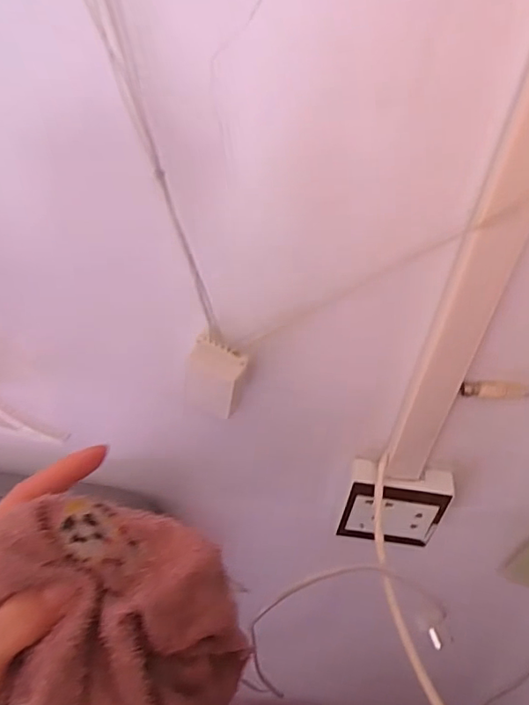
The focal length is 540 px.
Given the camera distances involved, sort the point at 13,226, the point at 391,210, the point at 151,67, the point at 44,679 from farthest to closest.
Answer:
the point at 13,226, the point at 391,210, the point at 151,67, the point at 44,679

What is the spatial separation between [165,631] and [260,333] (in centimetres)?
19.3

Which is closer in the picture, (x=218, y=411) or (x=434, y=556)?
(x=218, y=411)

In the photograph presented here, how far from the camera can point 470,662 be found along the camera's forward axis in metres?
0.70

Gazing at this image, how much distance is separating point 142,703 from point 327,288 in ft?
0.83

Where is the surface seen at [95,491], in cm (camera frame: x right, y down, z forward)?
(-13.7, 11.4, 44.2)

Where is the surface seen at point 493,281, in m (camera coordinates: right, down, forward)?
(0.136, -0.042, 0.315)

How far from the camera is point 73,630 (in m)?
0.24

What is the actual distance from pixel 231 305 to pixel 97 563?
17.7cm

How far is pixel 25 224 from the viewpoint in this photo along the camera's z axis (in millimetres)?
381

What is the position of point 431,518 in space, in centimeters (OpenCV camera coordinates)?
(14.4, 14.3, 44.9)

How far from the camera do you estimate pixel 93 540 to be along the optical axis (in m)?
0.25

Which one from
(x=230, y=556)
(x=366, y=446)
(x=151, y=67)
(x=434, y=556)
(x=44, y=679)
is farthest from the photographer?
(x=434, y=556)

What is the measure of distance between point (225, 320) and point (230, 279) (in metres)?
0.03

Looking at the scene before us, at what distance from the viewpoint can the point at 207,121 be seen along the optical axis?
11.35 inches

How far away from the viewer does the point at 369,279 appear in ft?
1.14

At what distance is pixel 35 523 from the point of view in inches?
9.96

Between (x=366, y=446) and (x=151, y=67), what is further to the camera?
(x=366, y=446)

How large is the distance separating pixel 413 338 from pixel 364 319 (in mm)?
36

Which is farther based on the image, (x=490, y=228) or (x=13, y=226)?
(x=13, y=226)

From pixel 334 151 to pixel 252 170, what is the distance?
46mm

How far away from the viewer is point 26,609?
0.24 meters

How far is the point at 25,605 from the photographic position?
245 millimetres
